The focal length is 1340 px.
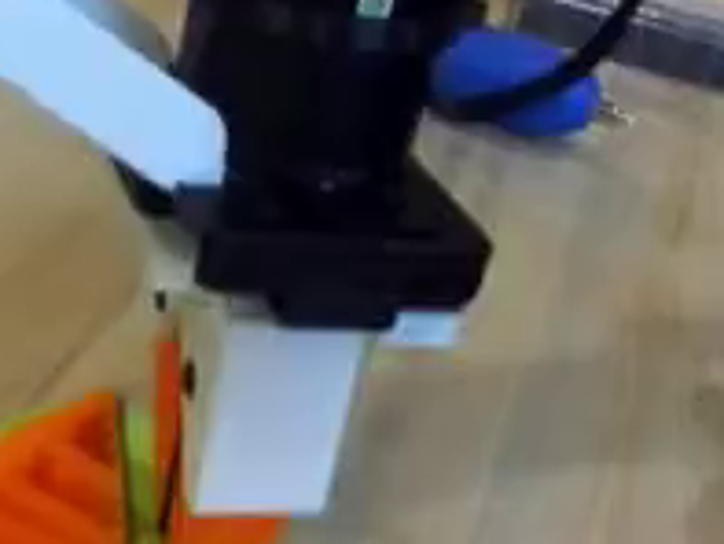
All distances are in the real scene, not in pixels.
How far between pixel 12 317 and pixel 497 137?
328mm

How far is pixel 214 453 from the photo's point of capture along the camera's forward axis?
29.6 centimetres

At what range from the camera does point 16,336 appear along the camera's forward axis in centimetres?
45.9

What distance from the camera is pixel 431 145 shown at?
70.3cm

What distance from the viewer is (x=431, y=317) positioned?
0.294 m

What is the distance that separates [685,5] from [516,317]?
1.239ft

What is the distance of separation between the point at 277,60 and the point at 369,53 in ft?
0.061

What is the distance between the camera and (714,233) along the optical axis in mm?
686

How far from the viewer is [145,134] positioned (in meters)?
0.262

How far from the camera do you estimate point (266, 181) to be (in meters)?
0.282

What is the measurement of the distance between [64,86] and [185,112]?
2.6 cm

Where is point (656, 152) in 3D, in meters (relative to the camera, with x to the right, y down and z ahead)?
(0.153, -0.062, 0.755)

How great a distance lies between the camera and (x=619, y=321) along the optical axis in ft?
1.924

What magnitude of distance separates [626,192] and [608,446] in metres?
0.225

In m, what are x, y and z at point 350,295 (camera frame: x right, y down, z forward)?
(-0.003, 0.005, 0.278)

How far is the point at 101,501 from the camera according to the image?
0.119 metres

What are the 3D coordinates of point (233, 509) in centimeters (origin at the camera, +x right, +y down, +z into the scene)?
(-3.0, 5.5, 30.7)
